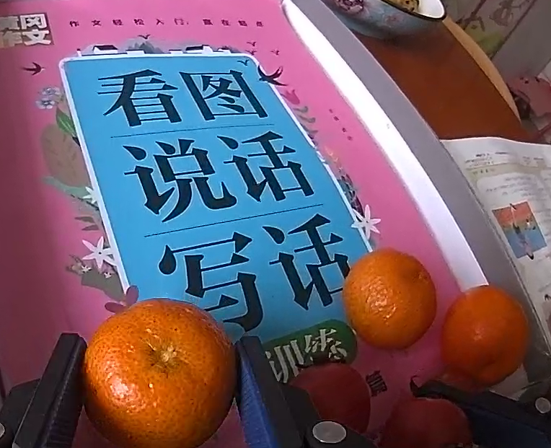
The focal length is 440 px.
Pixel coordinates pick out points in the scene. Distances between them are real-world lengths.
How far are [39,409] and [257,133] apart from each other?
16.6cm

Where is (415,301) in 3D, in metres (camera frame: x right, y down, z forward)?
(0.053, 0.028, 0.159)

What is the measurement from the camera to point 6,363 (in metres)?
0.112

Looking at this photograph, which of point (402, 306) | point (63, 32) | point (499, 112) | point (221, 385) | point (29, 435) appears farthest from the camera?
point (499, 112)

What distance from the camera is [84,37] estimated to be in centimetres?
20.5

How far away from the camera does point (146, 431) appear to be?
0.091m

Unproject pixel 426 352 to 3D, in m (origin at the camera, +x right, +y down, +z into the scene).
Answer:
(0.070, 0.056, 0.188)

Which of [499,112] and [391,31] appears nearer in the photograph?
[391,31]

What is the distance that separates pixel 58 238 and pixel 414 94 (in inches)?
11.78

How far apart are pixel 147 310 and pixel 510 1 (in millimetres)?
2315

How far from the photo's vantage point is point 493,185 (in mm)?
322

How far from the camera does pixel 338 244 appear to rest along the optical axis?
0.198 meters

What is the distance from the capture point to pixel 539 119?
2.466 meters

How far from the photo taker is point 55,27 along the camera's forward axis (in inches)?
7.87

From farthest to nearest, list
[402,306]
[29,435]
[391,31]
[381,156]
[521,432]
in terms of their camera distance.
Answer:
[391,31], [381,156], [402,306], [521,432], [29,435]

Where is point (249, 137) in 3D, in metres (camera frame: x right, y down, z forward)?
(-0.011, -0.041, 0.211)

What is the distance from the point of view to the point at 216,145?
0.198 m

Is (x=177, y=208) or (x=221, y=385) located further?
(x=177, y=208)

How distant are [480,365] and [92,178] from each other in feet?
0.576

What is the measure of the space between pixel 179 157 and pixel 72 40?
0.305ft

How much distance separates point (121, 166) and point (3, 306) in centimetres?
7.4

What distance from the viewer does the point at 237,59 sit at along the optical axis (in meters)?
0.244

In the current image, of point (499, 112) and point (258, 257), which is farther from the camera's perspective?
point (499, 112)
